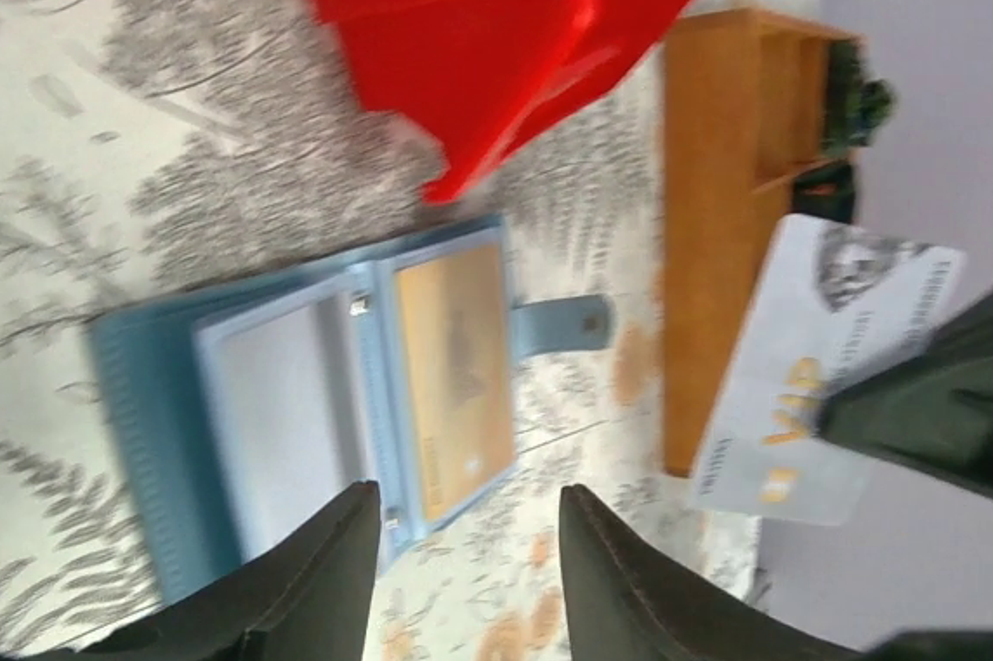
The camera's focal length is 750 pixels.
Query: To slide the wallet to the horizontal centre of the photo, which way should it move, left or right?
Result: Right.
Query: Which direction, right or left, do you sweep the wallet to get it closer to the gripper, as the camera sees it?
Result: Right.
